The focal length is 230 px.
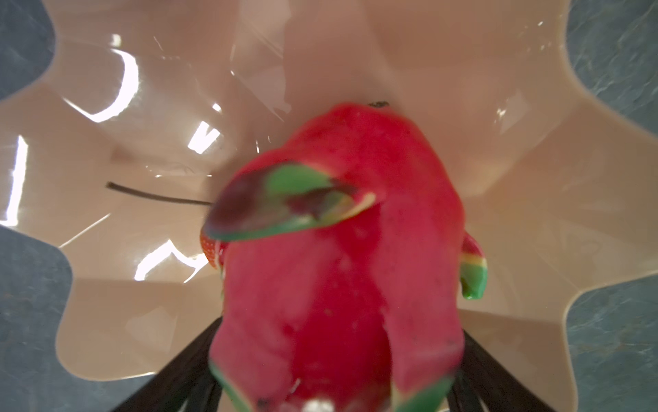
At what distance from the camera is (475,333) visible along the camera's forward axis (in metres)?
0.169

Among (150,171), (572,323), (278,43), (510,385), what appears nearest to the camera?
(510,385)

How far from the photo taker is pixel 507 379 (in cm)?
6.3

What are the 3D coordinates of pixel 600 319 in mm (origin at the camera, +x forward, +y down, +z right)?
(162, 79, 188)

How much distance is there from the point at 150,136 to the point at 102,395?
0.337 meters

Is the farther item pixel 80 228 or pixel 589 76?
pixel 80 228

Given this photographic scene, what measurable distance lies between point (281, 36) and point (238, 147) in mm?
52

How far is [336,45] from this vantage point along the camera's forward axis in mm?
89

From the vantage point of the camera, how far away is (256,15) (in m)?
0.086

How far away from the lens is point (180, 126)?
109 millimetres

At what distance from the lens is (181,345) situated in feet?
0.594

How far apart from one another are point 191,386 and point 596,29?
20.2 cm

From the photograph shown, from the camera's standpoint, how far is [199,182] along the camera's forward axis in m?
0.125

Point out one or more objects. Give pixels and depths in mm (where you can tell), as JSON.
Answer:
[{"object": "peach bowl", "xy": [142, 106], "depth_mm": 103}, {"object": "red dragon fruit", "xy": [338, 267]}]

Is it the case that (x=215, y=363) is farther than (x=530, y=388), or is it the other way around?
(x=530, y=388)

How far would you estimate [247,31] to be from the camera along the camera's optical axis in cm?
8.9

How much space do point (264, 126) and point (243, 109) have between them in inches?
0.44

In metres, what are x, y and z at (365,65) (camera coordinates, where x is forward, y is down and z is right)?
(0.091, -0.049, 0.013)
